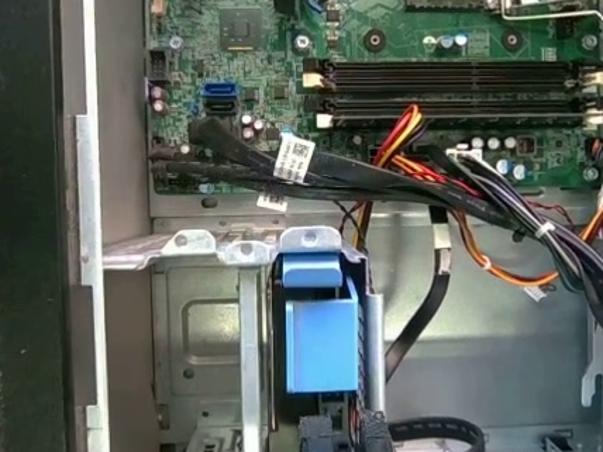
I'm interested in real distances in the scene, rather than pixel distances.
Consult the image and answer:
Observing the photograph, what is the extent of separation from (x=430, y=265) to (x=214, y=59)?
16.4cm

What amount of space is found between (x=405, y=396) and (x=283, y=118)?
6.76 inches

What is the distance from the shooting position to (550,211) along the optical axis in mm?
307

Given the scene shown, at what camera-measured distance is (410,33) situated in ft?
0.969

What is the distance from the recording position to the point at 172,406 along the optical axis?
1.024 ft

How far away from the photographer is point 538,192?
30.7cm

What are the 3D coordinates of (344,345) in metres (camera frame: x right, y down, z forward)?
(0.012, 0.034, 0.161)

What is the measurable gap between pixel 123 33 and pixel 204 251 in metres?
0.147

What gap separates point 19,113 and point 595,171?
28.2 cm

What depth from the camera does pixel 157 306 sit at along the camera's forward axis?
0.311 metres

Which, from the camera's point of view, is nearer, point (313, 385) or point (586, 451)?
point (313, 385)

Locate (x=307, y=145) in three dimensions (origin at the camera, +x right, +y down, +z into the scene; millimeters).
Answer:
(3, -32, 220)

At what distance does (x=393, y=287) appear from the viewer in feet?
1.049

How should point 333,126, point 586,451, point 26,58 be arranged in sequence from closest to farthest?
point 26,58 → point 333,126 → point 586,451

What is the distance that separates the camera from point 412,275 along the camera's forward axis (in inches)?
12.59

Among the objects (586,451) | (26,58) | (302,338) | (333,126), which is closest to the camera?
(26,58)

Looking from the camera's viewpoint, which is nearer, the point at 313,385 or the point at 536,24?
the point at 313,385

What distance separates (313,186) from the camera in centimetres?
23.4

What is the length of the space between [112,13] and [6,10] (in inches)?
4.27

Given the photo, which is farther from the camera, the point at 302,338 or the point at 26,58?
the point at 302,338

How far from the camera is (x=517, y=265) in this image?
318 mm

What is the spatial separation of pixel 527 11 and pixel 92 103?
244 mm

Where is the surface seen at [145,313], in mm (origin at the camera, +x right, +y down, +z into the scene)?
(-81, 45, 293)
